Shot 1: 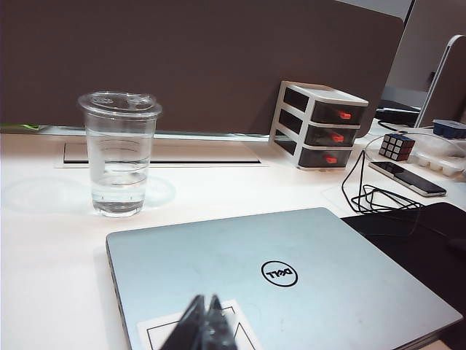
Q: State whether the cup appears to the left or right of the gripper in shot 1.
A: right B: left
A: B
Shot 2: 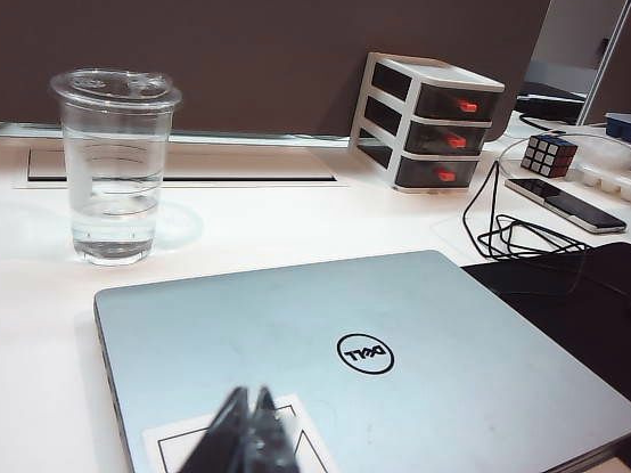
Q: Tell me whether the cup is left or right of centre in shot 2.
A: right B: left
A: B
